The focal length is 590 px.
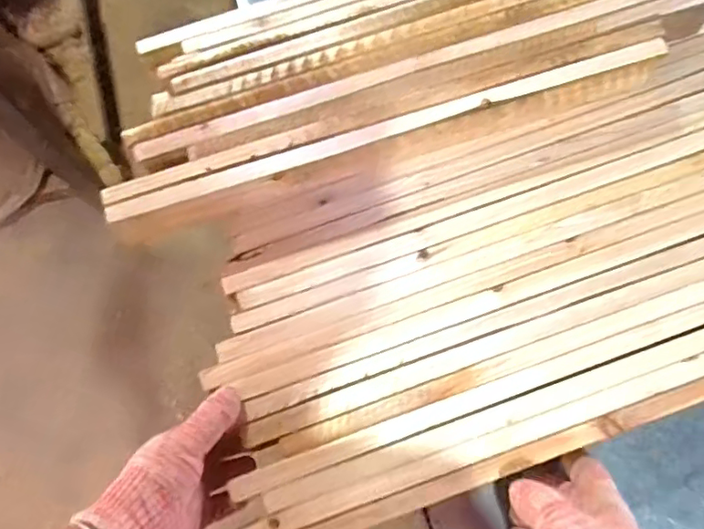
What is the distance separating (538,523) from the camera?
398mm

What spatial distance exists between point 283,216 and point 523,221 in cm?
21.7

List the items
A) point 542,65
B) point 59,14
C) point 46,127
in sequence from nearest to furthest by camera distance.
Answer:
point 542,65 → point 46,127 → point 59,14

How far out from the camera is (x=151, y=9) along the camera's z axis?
1.597m

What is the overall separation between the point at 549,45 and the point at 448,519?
1.367 feet

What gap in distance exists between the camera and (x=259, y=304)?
20.04 inches

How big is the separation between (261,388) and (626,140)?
0.400 meters

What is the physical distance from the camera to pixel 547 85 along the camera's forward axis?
522mm

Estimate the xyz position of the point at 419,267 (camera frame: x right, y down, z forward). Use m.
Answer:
(0.058, 0.003, 0.515)

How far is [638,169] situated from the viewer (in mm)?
544

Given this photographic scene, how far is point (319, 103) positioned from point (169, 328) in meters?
0.943

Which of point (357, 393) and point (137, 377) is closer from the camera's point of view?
point (357, 393)

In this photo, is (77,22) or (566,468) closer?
(566,468)

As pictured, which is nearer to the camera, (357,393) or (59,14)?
(357,393)

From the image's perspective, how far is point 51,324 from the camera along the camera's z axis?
1360 millimetres

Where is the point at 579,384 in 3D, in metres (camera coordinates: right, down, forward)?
(0.184, 0.097, 0.480)

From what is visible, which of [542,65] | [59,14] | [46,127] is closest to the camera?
[542,65]

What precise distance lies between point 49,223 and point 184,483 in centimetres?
117.1

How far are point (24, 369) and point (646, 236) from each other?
1.320 meters

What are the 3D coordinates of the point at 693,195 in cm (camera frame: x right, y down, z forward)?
(30.6, -6.2, 53.3)

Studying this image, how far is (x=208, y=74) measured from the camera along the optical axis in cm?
52.8

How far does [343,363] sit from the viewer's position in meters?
0.490

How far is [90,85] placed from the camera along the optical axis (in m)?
1.342
